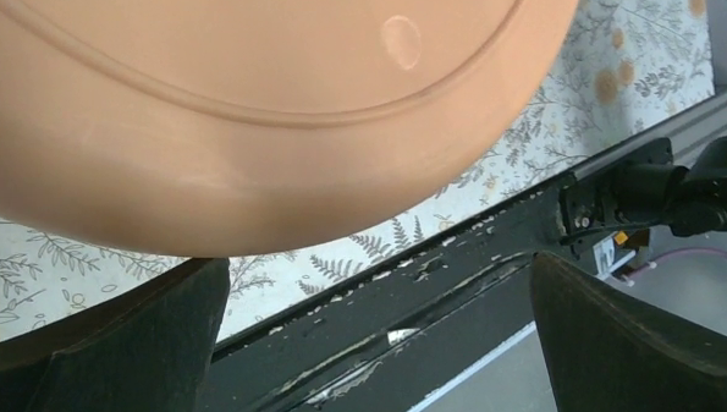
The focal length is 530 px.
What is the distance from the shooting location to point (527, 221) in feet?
1.62

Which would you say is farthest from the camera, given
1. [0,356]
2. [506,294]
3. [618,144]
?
[618,144]

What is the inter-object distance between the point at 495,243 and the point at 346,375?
7.03 inches

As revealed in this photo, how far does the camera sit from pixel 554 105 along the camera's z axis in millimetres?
501

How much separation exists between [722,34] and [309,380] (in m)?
0.72

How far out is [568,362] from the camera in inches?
4.60

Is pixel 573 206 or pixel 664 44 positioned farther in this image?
pixel 664 44

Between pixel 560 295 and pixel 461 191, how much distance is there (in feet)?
1.09

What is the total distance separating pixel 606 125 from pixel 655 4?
16.4 cm

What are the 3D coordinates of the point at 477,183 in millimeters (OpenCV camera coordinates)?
(101, -19, 459)

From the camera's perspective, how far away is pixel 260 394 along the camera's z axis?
371mm

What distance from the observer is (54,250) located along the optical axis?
299mm

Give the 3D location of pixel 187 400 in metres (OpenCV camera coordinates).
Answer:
(-0.040, 0.045, 0.123)

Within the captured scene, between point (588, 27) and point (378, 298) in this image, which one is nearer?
point (378, 298)

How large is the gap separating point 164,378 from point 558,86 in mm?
482

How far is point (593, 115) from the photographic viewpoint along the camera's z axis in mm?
534

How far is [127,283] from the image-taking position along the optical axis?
0.32 metres

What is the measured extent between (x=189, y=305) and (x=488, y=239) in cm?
37.9

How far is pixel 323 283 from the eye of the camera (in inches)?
15.30

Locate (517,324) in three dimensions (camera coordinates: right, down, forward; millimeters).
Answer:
(147, 113, 496)

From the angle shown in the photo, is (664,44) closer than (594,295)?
No

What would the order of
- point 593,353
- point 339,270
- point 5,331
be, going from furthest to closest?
point 339,270, point 5,331, point 593,353

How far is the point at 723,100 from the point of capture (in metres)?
0.67
